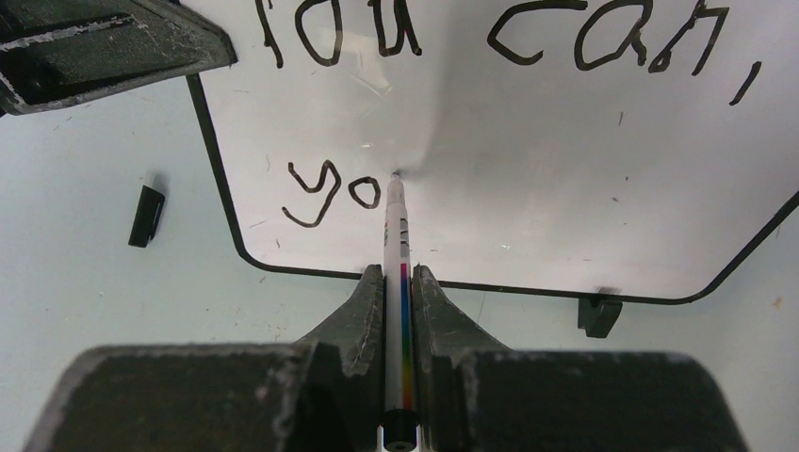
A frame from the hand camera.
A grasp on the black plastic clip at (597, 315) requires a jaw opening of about 2.6 centimetres.
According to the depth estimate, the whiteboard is 18.6 centimetres from the camera.
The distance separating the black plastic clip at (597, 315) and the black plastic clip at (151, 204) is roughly 30.2 centimetres.
